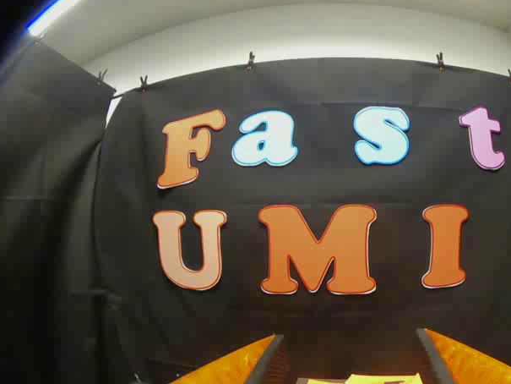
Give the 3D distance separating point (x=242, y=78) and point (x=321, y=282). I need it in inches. About 38.9 inches
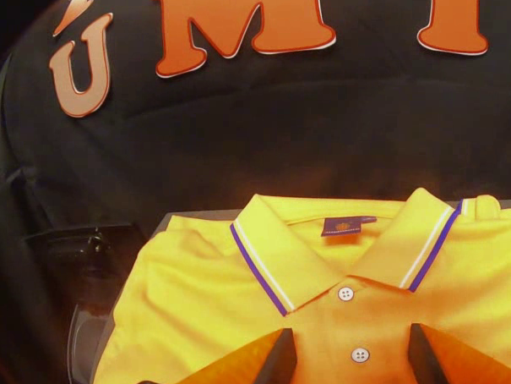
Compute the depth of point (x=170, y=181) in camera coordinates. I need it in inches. About 27.9 inches
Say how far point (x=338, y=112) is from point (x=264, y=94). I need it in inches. About 6.0 inches
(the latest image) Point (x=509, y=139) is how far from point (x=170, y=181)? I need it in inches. About 33.1 inches
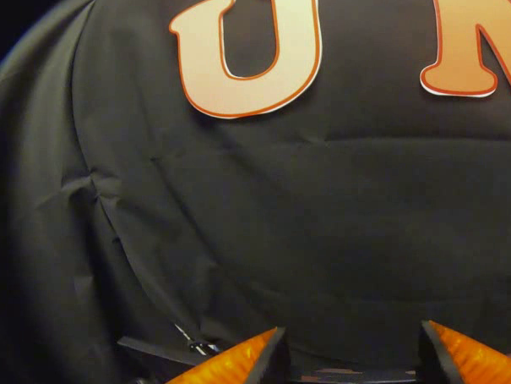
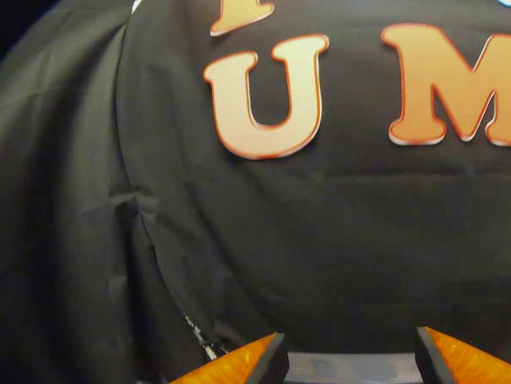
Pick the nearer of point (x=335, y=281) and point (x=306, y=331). Point (x=335, y=281)
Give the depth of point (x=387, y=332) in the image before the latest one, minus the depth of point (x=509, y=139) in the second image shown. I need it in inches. 4.1 inches
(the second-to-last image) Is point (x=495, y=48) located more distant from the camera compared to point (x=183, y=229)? No
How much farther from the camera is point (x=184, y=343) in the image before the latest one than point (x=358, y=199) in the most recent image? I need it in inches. 6.2 inches
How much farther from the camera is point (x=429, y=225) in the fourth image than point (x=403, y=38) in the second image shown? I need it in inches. 4.7 inches
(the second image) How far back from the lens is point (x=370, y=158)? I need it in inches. About 21.9 inches
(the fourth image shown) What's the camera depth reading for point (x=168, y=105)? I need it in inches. About 30.1 inches
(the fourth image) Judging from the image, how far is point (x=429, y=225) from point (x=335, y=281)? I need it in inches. About 11.6 inches
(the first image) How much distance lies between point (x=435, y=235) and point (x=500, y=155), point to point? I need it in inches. About 18.6 inches
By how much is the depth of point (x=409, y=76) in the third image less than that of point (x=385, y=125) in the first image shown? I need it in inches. 22.0 inches
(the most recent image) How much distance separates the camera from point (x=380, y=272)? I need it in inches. About 23.4 inches
